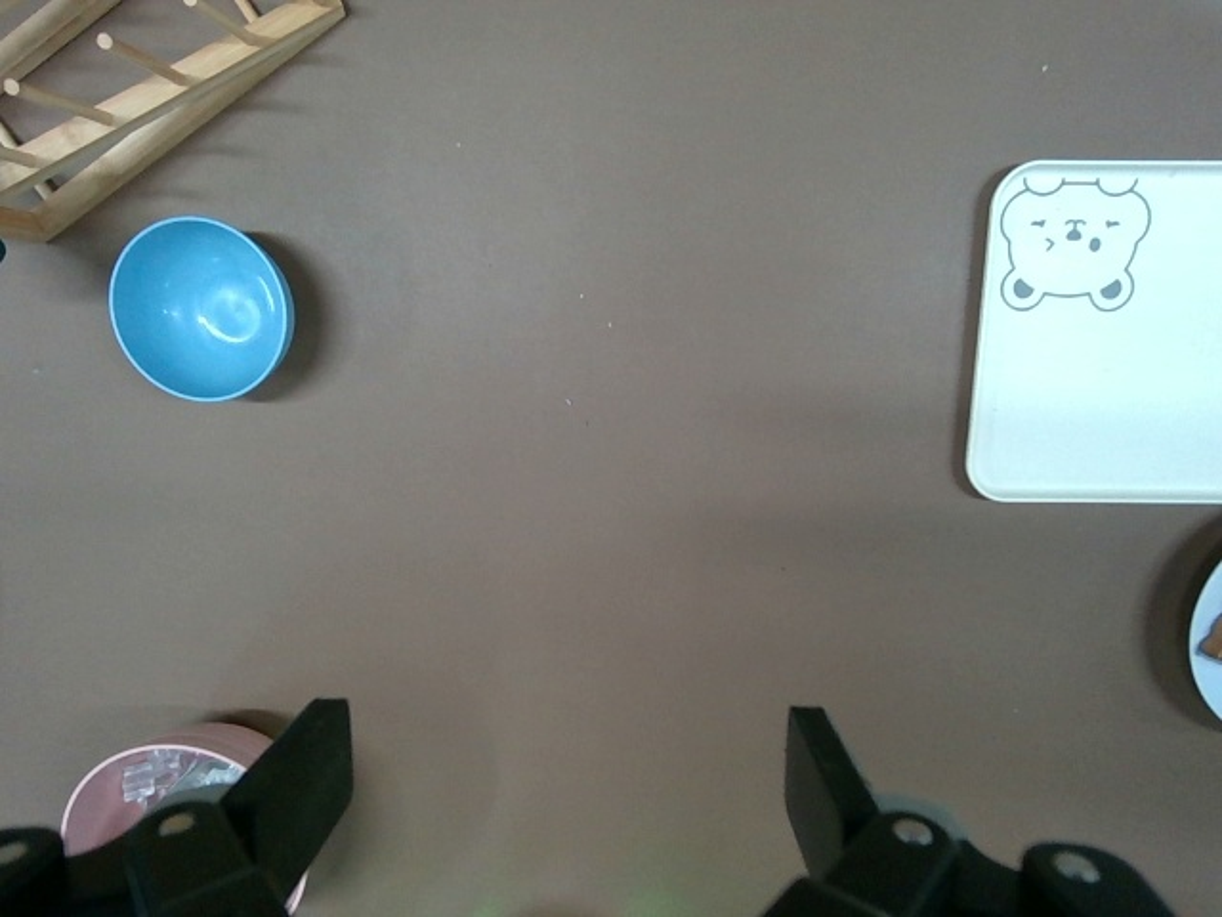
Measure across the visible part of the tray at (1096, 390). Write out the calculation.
Physical size ~ 26.8 cm
Opposite edges: (1094, 163), (1094, 501)
Size in pixels = 501 - 163 = 338 px
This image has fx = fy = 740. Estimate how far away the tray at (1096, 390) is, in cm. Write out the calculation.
Distance from the camera = focal length * physical size / size in pixels = 740 * 26.8 / 338 = 58.7 cm
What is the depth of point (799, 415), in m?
0.607
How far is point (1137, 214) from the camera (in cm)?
57.0
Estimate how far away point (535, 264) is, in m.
0.588
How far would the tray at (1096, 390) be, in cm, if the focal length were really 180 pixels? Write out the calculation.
Distance from the camera = focal length * physical size / size in pixels = 180 * 26.8 / 338 = 14.3 cm
